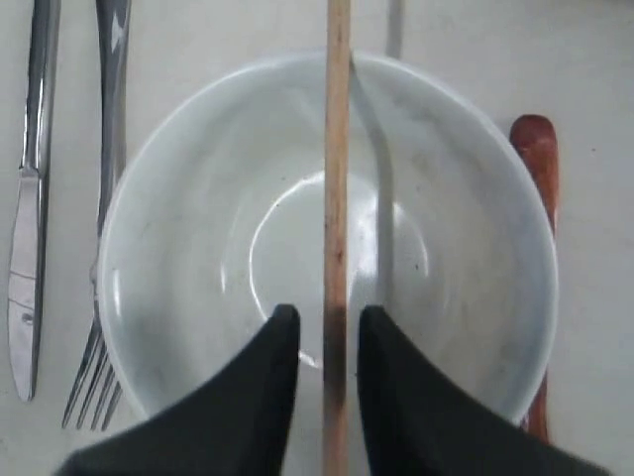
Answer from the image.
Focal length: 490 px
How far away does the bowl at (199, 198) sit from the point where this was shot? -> Approx. 0.171 m.
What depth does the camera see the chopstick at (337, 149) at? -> Approx. 0.126 m.
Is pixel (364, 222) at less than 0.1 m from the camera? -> No.
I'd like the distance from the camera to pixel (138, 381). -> Approx. 0.148 m.
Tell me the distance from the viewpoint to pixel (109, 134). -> Approx. 0.214 m.
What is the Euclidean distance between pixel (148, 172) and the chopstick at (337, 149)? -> Approx. 0.063 m.
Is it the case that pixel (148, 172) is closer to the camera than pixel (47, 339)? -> Yes.
